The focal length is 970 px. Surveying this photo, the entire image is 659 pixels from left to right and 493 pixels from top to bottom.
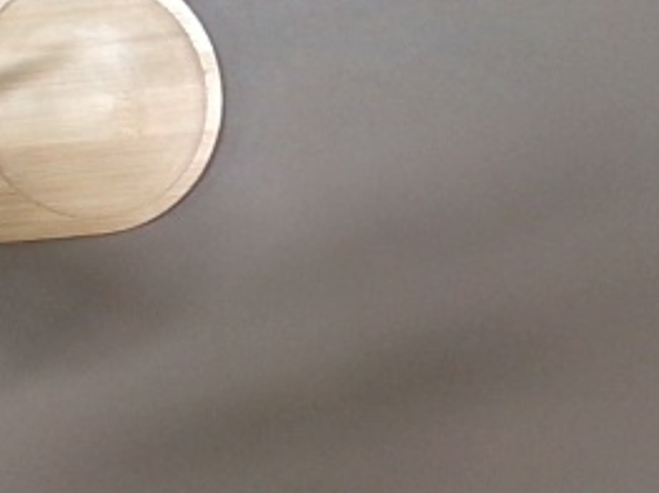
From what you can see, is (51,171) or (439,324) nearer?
(51,171)

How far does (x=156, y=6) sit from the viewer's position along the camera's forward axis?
1.615ft

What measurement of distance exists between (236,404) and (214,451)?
0.101 ft

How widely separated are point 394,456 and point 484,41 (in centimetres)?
22.7

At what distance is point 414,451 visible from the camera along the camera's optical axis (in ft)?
1.778

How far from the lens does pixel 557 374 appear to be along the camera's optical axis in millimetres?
541

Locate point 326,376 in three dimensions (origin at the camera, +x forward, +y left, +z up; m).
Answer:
(0.533, 0.002, -0.072)

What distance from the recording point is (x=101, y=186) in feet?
1.649

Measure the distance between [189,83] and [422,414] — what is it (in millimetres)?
217

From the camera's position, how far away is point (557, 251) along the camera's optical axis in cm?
53.2

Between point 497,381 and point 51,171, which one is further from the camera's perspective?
point 497,381

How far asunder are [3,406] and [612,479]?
34.7cm

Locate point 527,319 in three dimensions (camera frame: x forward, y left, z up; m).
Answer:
(0.536, -0.107, -0.041)

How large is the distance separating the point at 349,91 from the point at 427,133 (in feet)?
0.151

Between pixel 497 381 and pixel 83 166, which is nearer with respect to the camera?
pixel 83 166

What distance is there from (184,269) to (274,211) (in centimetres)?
5.7

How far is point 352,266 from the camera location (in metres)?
0.526

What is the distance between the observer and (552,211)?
52.9cm

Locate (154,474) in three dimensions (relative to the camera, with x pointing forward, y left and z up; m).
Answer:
(0.534, 0.099, -0.129)

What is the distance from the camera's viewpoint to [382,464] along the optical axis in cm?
54.2

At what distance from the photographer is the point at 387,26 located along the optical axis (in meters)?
0.511
